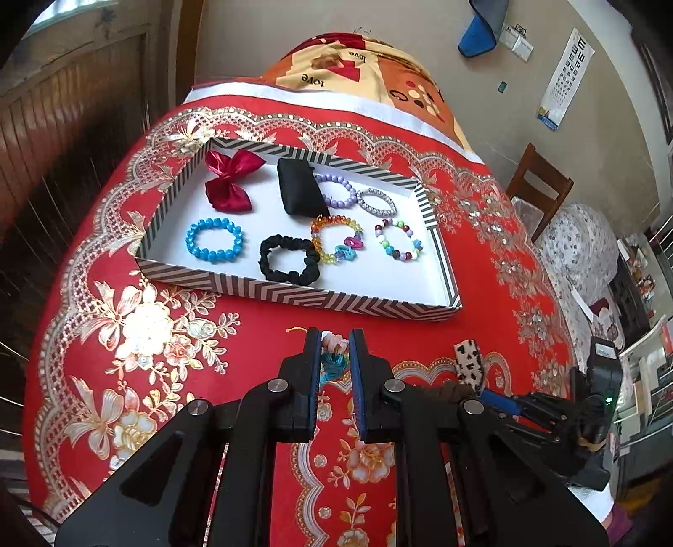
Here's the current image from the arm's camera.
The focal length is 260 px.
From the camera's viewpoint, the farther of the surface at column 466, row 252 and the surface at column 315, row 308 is the surface at column 466, row 252.
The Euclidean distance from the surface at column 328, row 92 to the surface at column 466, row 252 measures 40.9 cm.
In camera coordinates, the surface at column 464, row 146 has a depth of 58.6 cm.
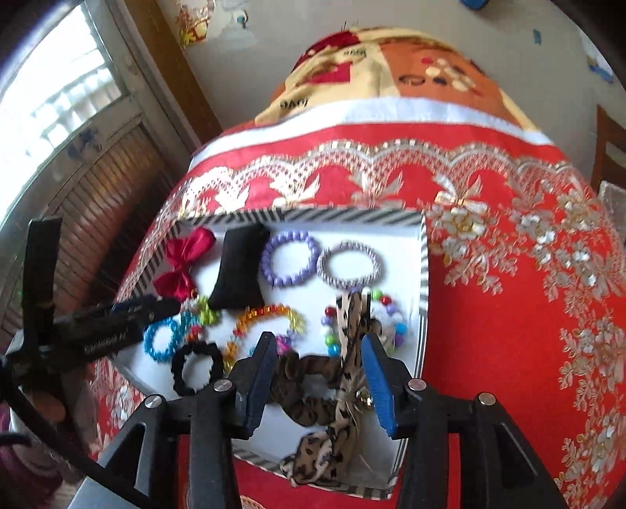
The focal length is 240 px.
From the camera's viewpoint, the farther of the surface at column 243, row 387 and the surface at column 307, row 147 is the surface at column 307, row 147.
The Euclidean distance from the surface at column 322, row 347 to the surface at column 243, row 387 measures 12.2 cm.
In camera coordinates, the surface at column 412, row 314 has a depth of 18.6 cm.
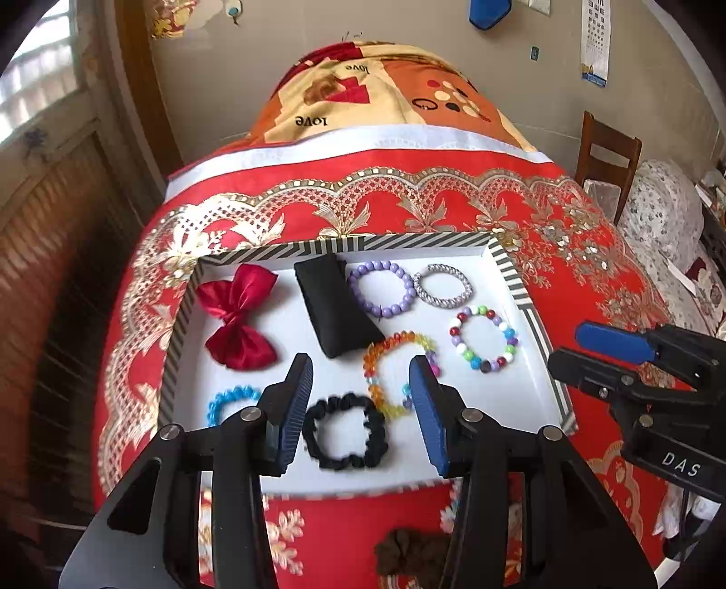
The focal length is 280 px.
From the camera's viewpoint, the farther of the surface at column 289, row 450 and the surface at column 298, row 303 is the surface at column 298, row 303.
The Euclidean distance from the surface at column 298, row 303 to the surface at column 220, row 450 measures 21.7 cm.
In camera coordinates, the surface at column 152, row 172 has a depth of 49.8 cm.
